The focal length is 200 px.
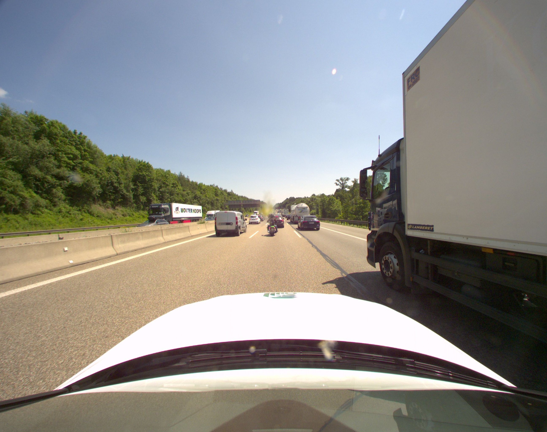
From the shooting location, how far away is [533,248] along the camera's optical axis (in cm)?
167

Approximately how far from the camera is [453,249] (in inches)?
128

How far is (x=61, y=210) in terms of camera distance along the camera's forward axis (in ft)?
106

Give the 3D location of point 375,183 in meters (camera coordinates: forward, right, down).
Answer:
(4.94, 2.37, -0.74)

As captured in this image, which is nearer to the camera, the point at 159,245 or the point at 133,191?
the point at 159,245

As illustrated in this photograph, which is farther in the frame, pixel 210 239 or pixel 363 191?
pixel 210 239

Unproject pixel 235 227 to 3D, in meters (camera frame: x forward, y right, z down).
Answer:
(14.64, -2.97, 0.93)

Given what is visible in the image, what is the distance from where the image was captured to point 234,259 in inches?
279

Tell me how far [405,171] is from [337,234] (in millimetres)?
12612

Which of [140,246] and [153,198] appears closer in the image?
[140,246]

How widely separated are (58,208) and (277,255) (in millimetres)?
42076

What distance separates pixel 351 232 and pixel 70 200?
49010 mm

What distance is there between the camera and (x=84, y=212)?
36.2 metres

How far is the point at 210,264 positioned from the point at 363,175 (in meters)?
5.00

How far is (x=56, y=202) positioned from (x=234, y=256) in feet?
140

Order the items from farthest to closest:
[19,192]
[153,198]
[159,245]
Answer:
1. [153,198]
2. [19,192]
3. [159,245]

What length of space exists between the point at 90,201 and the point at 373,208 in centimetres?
4972

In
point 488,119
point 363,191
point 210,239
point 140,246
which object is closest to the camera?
point 488,119

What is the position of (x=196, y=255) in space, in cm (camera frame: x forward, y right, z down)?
(789, -312, 156)

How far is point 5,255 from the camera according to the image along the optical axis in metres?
4.98

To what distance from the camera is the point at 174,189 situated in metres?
71.9

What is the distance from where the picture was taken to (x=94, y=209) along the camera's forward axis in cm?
3865

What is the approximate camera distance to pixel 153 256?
803 cm
